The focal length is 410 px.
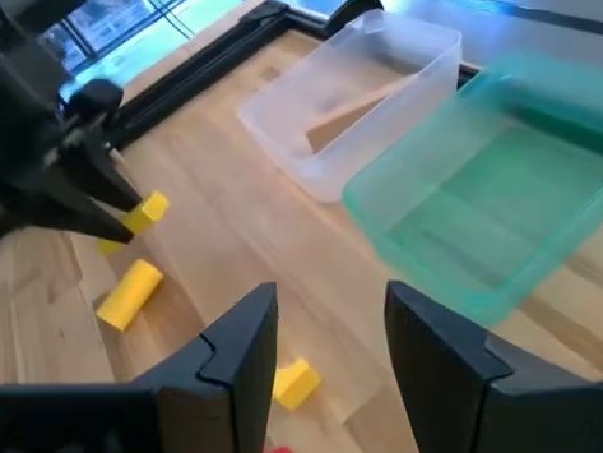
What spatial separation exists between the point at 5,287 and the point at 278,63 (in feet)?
1.439

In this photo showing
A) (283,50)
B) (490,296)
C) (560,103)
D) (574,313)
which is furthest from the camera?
(283,50)

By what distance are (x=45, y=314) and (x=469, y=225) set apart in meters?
0.416

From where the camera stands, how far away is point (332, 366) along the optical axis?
28.9 centimetres

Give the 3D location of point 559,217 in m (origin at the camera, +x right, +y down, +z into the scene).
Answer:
(0.184, -0.006, 0.296)

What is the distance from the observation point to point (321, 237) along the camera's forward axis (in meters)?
0.360

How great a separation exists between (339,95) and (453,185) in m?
0.180

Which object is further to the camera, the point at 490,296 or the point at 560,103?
the point at 560,103

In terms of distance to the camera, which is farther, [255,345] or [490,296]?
[490,296]

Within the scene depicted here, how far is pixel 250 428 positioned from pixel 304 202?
326mm

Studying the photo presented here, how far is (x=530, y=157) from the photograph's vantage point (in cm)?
33.6

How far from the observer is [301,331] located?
31.3 centimetres

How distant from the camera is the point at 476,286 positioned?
11.39 inches

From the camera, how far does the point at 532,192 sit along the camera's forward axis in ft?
1.038

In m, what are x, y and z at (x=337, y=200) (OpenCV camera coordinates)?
(0.032, -0.023, 0.379)

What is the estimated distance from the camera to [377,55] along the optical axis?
458 mm

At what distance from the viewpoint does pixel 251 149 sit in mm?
469

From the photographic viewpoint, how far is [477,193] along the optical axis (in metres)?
0.333

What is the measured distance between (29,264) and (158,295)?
0.213m

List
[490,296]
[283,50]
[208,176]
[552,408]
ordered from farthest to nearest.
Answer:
1. [283,50]
2. [208,176]
3. [490,296]
4. [552,408]

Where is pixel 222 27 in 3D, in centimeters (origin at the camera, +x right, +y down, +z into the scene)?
(-12.7, -32.0, 66.5)

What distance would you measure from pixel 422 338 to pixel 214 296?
0.983 ft

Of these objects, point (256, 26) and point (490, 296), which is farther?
point (256, 26)
